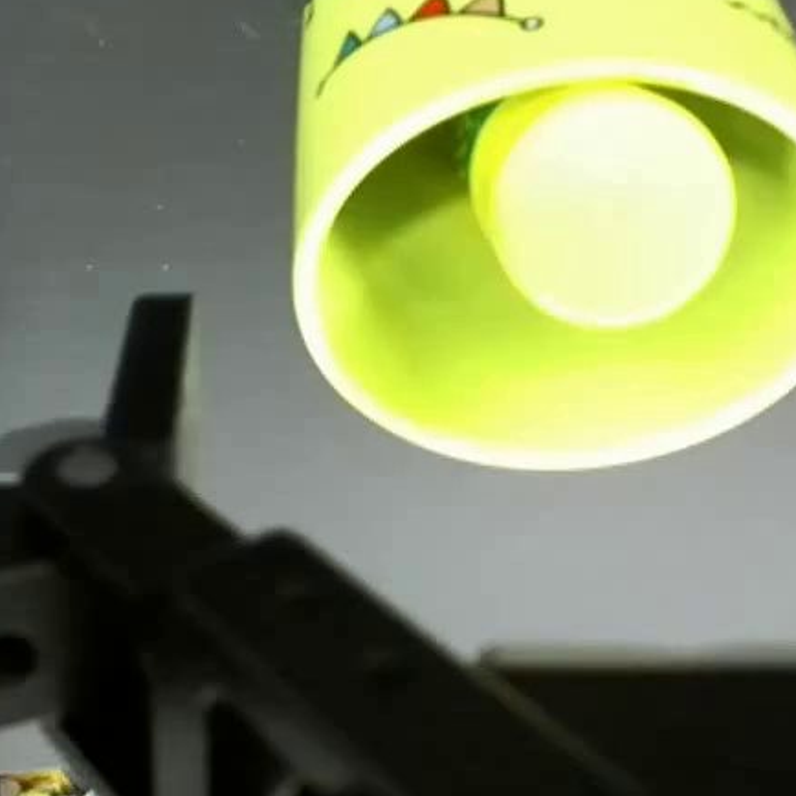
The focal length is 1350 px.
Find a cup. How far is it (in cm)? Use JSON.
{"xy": [597, 250], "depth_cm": 17.4}
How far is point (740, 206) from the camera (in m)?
0.231
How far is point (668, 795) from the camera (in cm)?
8.3
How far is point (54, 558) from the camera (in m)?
0.111
